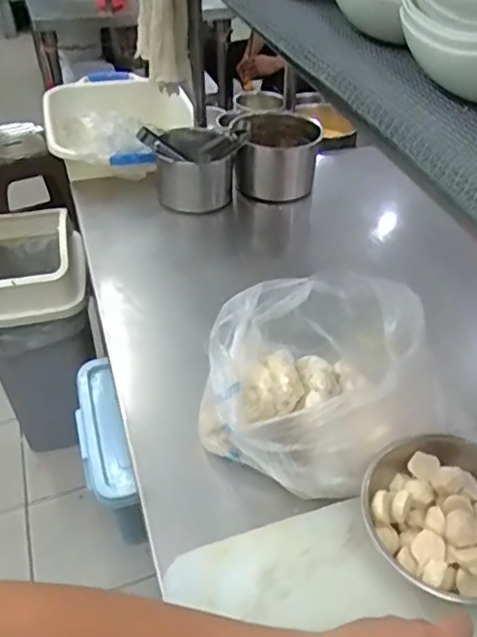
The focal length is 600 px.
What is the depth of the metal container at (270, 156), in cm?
114.9
